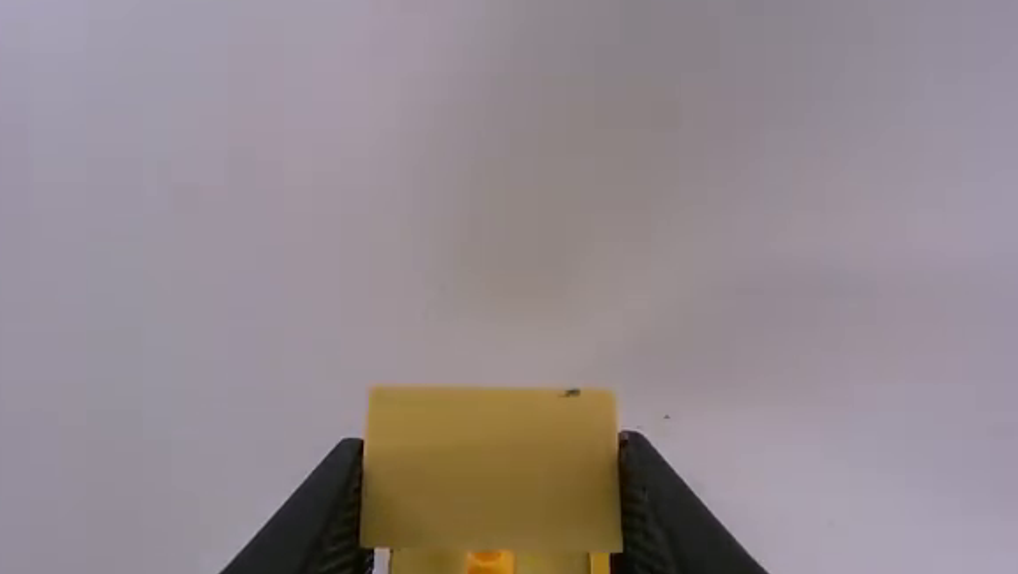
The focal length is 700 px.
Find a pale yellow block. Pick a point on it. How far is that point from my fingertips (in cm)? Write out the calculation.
Where the fingertips would meet: at (488, 475), depth ≈ 9.5 cm
Pale yellow block: at (471, 468), depth ≈ 8.6 cm
Ahead = object depth - fingertip depth = 8.6 - 9.5 = -0.9 cm
Right of the fingertips ≈ -0.2 cm
Down from the fingertips ≈ -0.4 cm
Straight-line distance = sqrt(ahead^2 + right^2 + down^2) = sqrt((-0.9)^2 + (-0.2)^2 + (-0.4)^2) = 1.0 cm
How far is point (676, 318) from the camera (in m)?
0.15
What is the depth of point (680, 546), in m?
0.06
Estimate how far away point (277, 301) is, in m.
0.16
